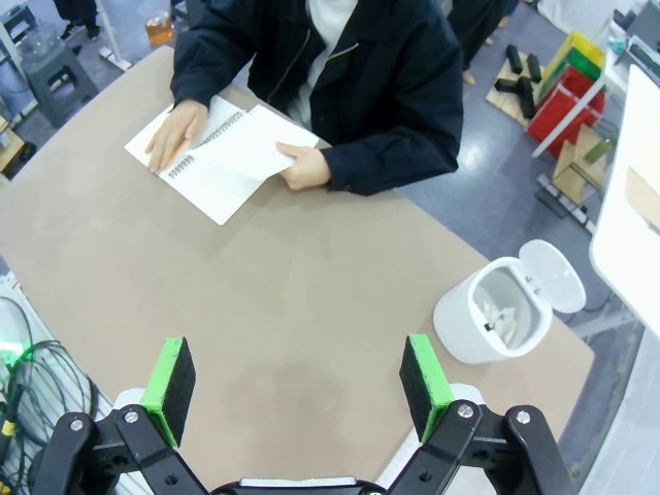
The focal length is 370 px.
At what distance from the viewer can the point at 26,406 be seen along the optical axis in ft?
1.893

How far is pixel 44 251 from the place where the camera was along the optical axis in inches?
21.97

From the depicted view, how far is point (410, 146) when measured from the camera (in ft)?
2.012

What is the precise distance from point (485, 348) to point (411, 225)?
0.262m

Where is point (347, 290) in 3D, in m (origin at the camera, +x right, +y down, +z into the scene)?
(0.027, 0.054, 0.599)

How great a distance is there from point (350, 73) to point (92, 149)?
534 millimetres

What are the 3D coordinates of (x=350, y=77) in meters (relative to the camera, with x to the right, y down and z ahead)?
(0.037, -0.331, 0.641)

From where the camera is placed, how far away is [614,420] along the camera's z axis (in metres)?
1.352

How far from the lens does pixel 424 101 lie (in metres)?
0.597

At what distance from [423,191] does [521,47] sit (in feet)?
5.715

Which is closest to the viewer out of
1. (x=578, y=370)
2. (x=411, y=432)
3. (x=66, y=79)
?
(x=411, y=432)

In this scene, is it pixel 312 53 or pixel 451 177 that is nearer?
pixel 312 53

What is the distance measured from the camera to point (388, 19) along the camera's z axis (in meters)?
0.535

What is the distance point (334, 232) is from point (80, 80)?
1.866 m

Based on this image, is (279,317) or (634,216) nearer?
(279,317)

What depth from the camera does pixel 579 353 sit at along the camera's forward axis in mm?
605

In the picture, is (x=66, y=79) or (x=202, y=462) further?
(x=66, y=79)

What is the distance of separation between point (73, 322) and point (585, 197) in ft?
6.928

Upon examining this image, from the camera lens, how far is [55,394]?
60.0 cm

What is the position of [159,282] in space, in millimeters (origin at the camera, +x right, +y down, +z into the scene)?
(-279, 41, 570)

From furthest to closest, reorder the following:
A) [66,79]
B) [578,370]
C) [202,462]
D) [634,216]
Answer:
[66,79], [634,216], [578,370], [202,462]

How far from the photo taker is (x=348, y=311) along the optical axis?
1.931 ft

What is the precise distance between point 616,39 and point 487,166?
1.034 meters
